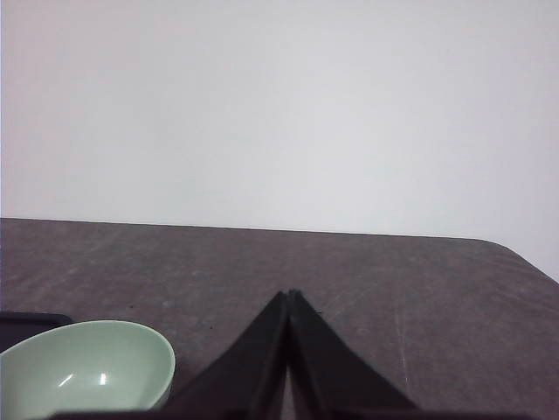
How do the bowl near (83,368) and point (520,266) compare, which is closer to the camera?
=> the bowl near (83,368)
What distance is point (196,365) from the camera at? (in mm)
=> 385mm
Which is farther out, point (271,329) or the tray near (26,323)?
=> the tray near (26,323)
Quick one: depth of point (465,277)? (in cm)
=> 61cm
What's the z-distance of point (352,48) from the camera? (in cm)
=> 67cm
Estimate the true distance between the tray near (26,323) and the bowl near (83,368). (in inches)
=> 5in
